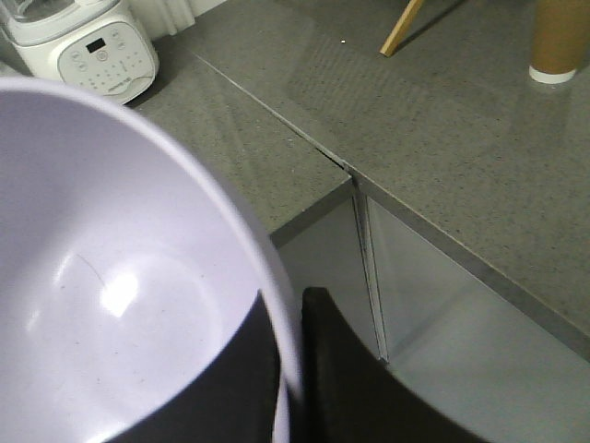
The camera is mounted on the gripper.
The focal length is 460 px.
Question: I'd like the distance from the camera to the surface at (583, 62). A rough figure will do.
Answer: The z-distance from the camera to the surface at (583, 62) is 0.66 m.

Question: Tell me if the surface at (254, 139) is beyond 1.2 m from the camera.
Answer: no

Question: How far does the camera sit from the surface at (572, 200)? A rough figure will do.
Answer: The photo places the surface at (572, 200) at a depth of 0.52 m.

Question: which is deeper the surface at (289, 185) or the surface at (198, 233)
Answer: Out of the surface at (289, 185) and the surface at (198, 233), the one further from the camera is the surface at (289, 185).

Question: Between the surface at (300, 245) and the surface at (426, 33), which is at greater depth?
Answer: Between the surface at (300, 245) and the surface at (426, 33), the more distant from the lens is the surface at (426, 33).

